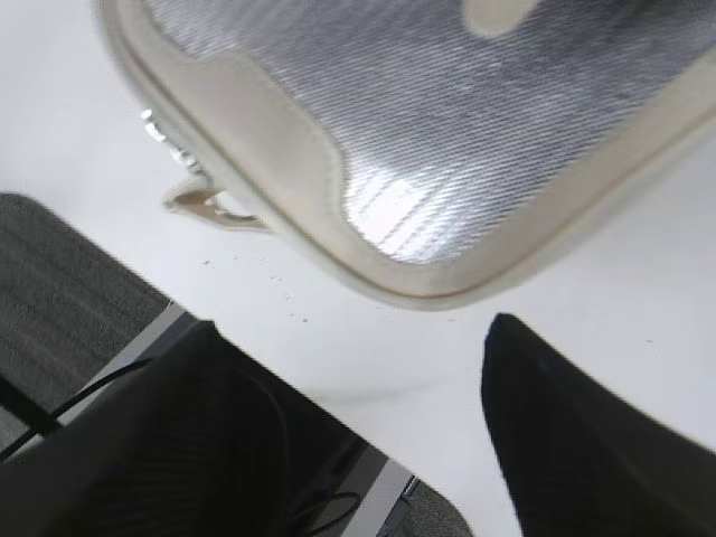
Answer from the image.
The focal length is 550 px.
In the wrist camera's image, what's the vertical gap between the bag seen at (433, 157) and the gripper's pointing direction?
Up: 3.4 centimetres.

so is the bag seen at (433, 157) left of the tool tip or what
No.

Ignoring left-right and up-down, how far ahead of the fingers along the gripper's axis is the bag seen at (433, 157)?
Around 4.7 centimetres.

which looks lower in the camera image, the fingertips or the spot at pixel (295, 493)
The spot at pixel (295, 493).

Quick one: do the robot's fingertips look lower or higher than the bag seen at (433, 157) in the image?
Lower.

